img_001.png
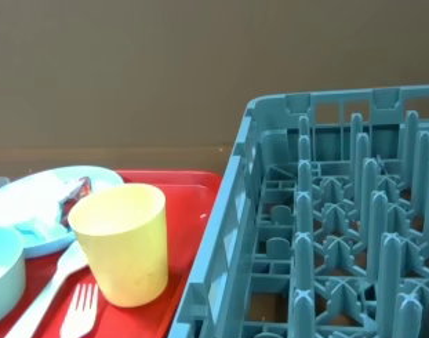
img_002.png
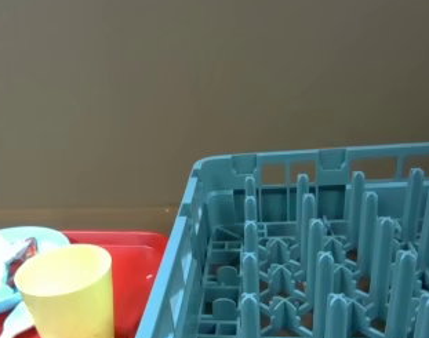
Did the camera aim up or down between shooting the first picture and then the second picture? Up
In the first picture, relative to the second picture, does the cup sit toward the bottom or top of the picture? Top
